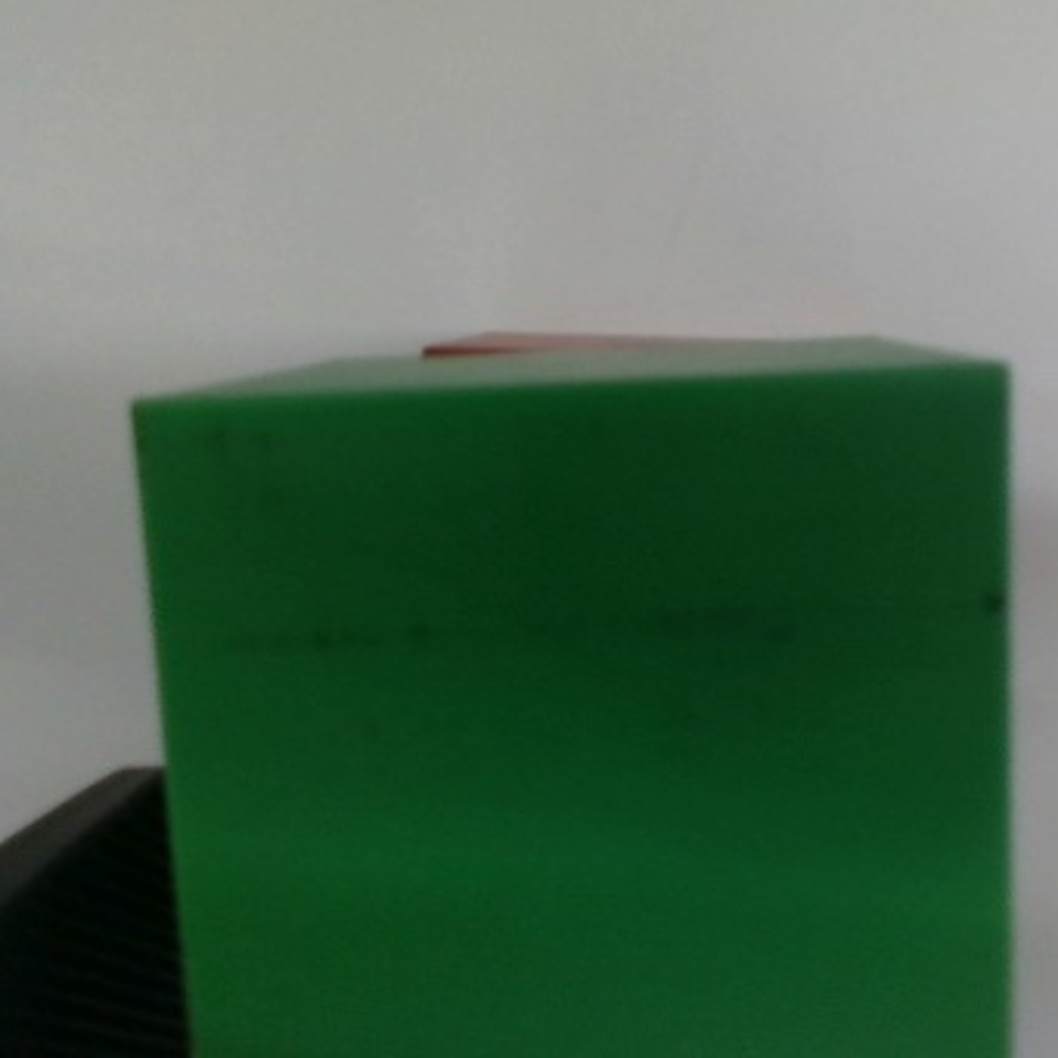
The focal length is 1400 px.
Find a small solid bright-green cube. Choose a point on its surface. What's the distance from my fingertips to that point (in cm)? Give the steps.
Where the fingertips would meet: pixel (757, 885), depth: about 11.9 cm
Small solid bright-green cube: pixel (584, 591), depth: about 8.4 cm
Ahead = object depth - fingertip depth = 8.4 - 11.9 = -3.5 cm
Right of the fingertips: about -1.3 cm
Down from the fingertips: about -2.7 cm
Straight-line distance = sqrt(ahead^2 + right^2 + down^2) = sqrt((-3.5)^2 + (-1.3)^2 + (-2.7)^2) = 4.6 cm
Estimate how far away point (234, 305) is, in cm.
16.8
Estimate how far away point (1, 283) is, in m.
0.165
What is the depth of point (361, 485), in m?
0.083
